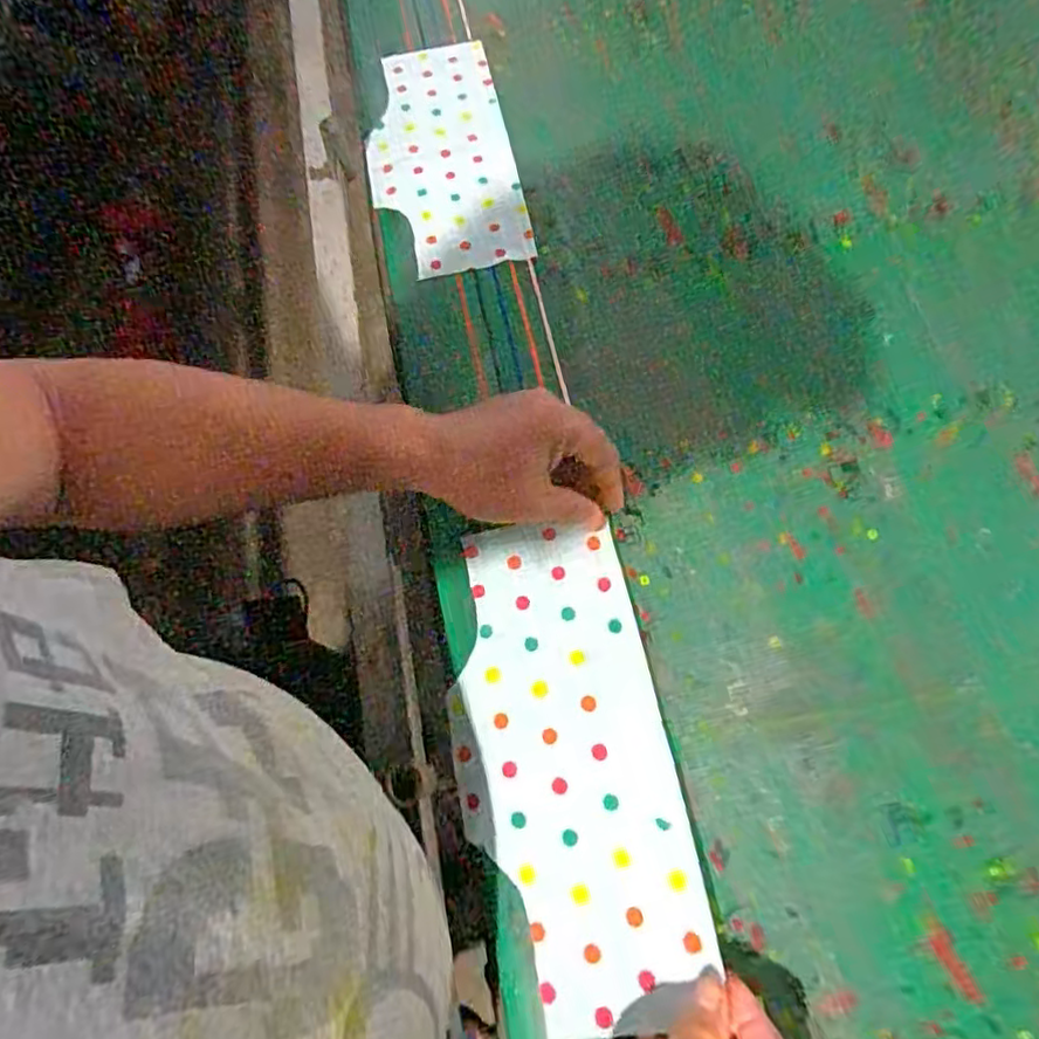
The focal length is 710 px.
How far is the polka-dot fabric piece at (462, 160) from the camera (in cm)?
65.9
